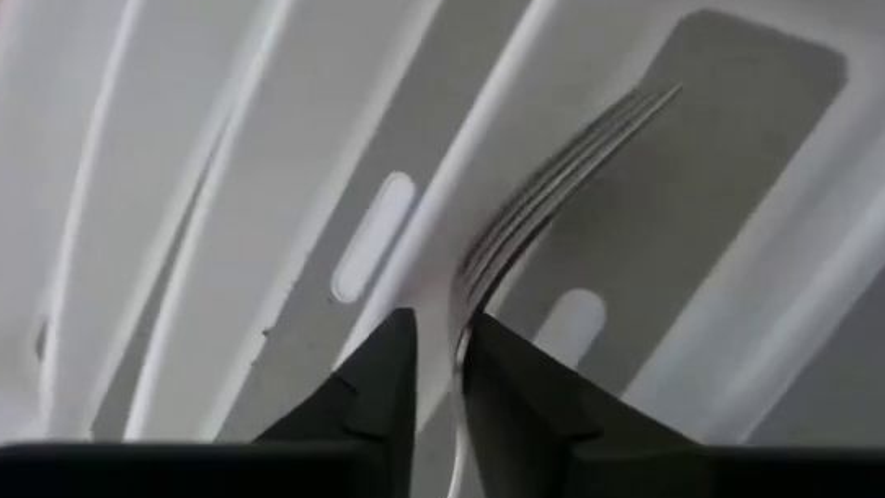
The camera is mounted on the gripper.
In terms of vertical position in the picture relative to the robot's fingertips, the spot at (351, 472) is further down.
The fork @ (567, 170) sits 46 millimetres from the gripper's fingertips.
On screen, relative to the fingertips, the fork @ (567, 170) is higher.
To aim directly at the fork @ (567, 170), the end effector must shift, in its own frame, up.
